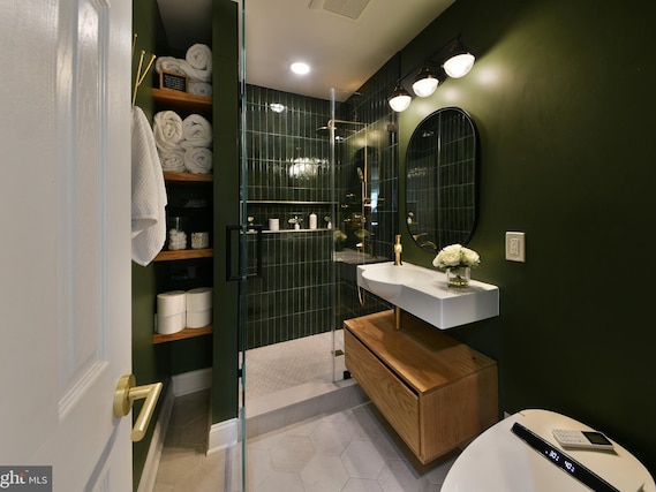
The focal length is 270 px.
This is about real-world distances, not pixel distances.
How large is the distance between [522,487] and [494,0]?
2.08 m

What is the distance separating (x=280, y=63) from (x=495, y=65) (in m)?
1.60

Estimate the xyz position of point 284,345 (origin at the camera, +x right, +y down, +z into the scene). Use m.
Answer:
(-0.43, 0.99, 2.71)

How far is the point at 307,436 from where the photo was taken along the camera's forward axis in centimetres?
167

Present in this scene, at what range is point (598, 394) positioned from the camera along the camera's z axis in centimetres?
97

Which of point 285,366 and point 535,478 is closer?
point 535,478

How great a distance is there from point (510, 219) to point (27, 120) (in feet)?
5.18

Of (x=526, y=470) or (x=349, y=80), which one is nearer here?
(x=526, y=470)

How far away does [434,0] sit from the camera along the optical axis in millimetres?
1516

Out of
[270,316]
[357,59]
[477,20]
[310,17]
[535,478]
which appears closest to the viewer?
[535,478]

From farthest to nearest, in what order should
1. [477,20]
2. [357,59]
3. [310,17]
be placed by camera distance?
[357,59], [310,17], [477,20]

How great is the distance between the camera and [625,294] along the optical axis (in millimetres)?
900

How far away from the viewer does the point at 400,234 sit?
2.13 metres

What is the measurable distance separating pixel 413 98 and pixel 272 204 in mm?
1573

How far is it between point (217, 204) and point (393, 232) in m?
1.32

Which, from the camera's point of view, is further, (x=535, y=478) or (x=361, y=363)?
(x=361, y=363)

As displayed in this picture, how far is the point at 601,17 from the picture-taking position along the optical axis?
3.09ft

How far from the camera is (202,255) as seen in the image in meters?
1.66

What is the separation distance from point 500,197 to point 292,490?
5.93 feet

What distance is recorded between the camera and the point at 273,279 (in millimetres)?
2732

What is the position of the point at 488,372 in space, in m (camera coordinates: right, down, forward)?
(0.83, 0.65, 1.33)

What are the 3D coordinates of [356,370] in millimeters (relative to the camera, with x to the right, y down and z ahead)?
(201, 832, 1777)

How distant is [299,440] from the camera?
1.63 metres
